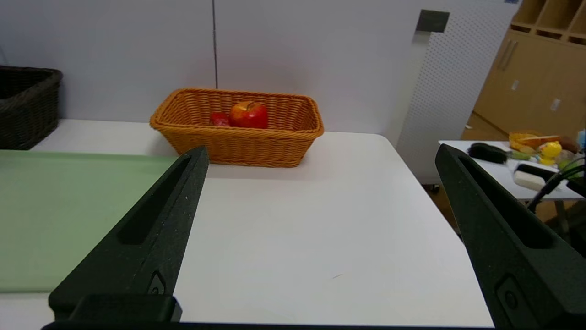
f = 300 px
> How big is the orange basket at (x=273, y=147) along its longest side?
A. 10.9 inches
B. 22.2 inches
A.
